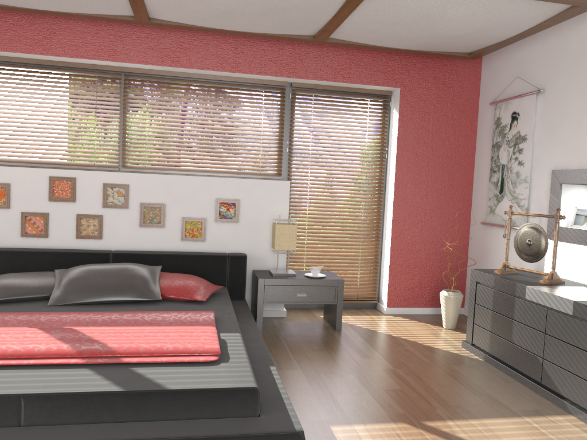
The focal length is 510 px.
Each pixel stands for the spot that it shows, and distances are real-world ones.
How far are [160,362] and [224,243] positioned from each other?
2077 millimetres

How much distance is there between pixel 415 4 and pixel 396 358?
2355 mm

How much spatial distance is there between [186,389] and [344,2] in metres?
2.57

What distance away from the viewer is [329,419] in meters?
2.55

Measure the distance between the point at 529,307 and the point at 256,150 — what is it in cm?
260

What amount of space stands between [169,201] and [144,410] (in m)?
2.42

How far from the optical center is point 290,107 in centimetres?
468

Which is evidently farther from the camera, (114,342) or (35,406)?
(114,342)

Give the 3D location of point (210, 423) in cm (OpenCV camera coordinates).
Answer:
(-33, 82, 205)

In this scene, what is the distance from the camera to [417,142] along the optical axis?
15.5 feet

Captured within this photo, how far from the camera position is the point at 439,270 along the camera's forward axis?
4.86m

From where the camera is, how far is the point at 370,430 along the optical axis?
245 cm

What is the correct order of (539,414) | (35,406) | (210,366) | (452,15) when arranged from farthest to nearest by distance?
(452,15), (539,414), (210,366), (35,406)

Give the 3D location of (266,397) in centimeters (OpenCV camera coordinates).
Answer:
(-12, 81, 233)

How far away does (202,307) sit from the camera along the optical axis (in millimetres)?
3423

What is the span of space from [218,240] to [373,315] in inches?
62.5

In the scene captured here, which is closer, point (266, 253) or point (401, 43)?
point (401, 43)

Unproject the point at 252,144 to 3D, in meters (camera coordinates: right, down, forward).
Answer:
(-0.37, -0.68, 4.62)

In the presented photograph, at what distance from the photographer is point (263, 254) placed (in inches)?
174

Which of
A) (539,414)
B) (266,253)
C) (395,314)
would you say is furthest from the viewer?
(395,314)

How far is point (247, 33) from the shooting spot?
13.4 feet

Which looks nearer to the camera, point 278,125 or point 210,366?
point 210,366

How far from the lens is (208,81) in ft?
14.8
